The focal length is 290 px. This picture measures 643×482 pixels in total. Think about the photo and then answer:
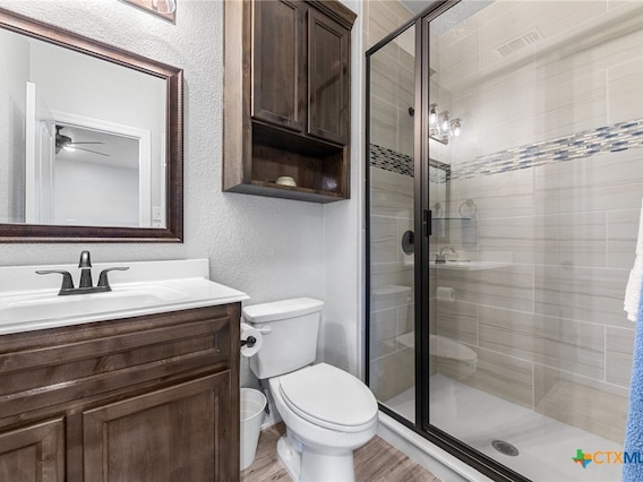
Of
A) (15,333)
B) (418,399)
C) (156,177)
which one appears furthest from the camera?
(418,399)

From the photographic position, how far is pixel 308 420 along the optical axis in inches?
43.1

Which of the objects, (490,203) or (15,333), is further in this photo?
(490,203)

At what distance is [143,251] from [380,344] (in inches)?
54.4

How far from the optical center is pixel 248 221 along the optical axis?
1.56m

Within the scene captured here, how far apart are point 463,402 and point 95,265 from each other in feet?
6.51

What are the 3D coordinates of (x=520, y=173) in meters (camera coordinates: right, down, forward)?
(1.11, -0.38, 1.70)

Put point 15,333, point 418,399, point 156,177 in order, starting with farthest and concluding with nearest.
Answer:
point 418,399 → point 156,177 → point 15,333

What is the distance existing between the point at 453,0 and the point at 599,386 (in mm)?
1989

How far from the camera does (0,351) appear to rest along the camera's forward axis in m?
0.62

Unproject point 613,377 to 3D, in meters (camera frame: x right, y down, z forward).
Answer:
(1.38, 0.65, 1.47)

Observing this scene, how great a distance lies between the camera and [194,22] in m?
1.35

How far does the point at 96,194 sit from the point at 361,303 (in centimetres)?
141

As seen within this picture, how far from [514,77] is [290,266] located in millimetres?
1685

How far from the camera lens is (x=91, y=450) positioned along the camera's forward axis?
2.37 ft

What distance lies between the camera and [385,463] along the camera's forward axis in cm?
142

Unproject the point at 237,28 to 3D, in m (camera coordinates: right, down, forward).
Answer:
(-0.40, -0.99, 1.34)

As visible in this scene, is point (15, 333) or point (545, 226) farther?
point (545, 226)

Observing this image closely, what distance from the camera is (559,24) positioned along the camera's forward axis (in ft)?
5.17

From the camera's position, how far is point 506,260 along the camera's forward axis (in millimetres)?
1737

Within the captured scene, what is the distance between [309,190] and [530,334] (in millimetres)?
1463

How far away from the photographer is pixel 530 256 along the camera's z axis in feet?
5.51

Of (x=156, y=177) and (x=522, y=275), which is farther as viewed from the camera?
(x=522, y=275)
